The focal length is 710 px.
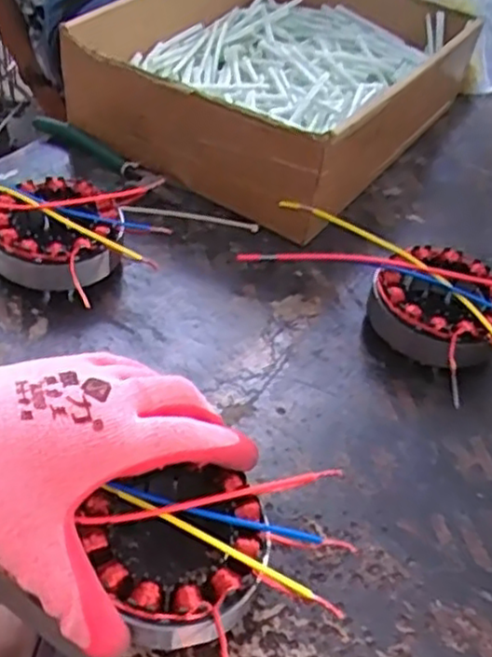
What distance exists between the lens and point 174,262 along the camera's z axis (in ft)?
1.619

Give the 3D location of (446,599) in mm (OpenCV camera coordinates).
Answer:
(96, 130, 345)

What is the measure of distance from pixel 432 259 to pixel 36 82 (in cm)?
85.0

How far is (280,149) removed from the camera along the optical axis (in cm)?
48.0

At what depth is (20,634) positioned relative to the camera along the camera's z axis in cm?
61.6

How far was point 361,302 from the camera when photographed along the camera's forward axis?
48.6 cm

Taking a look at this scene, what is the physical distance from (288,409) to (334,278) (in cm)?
12.7

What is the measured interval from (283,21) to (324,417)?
1.549 feet

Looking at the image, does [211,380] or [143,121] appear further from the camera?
[143,121]

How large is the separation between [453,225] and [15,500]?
431 mm

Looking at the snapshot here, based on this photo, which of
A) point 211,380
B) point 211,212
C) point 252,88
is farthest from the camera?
point 252,88

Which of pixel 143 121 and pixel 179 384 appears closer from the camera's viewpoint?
pixel 179 384

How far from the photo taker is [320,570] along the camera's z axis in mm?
347

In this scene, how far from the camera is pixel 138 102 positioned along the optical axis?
1.754 feet

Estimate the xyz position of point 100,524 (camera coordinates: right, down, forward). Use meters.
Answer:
(-0.064, 0.085, 0.306)

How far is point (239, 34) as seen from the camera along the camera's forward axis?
26.25 inches

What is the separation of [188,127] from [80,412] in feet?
0.999

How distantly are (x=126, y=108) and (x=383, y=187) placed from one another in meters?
0.221

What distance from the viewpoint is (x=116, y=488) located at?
12.57 inches

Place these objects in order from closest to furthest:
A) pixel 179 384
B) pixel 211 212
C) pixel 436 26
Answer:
pixel 179 384, pixel 211 212, pixel 436 26

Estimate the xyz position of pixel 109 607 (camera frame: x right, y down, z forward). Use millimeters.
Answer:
(-55, 112, 283)

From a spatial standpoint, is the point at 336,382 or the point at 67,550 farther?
the point at 336,382

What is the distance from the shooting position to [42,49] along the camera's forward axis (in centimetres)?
105.0
